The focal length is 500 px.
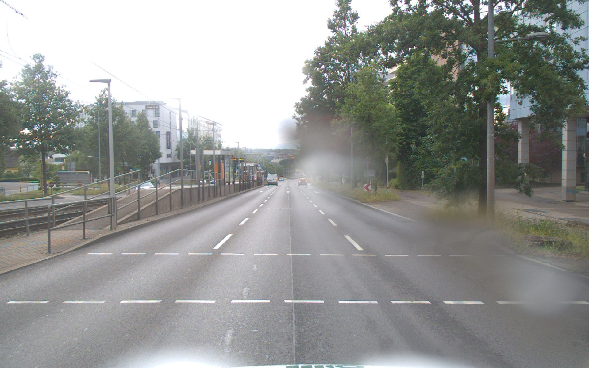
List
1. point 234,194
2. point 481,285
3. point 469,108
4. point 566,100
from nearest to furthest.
point 481,285
point 566,100
point 469,108
point 234,194

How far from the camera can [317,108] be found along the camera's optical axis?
48593 millimetres

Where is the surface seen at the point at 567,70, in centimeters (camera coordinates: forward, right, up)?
(1573, 853, 334)

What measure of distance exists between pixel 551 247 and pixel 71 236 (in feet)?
37.4

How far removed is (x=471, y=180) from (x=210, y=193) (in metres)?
21.0

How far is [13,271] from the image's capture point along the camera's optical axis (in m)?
8.42

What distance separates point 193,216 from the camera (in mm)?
20503

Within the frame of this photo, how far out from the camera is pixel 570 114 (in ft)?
48.0

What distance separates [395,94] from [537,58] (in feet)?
128

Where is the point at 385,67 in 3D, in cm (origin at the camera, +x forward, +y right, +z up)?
(1617, 282, 352)

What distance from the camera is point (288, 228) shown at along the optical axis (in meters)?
15.9

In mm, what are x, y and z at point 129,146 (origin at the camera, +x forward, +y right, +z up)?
(78310, -26885, 5263)

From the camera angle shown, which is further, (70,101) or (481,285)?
(70,101)

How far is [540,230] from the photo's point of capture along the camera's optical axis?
12.9 m

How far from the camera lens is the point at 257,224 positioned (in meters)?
17.4

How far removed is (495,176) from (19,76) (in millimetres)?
49861

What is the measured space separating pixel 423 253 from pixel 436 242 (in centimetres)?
214

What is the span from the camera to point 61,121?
5076 centimetres

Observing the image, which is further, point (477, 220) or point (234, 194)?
point (234, 194)

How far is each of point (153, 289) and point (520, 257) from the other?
7.31 metres

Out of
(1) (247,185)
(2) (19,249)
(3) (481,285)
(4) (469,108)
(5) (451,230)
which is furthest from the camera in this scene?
(1) (247,185)

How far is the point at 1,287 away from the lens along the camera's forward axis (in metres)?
7.13

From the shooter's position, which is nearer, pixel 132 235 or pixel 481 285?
pixel 481 285
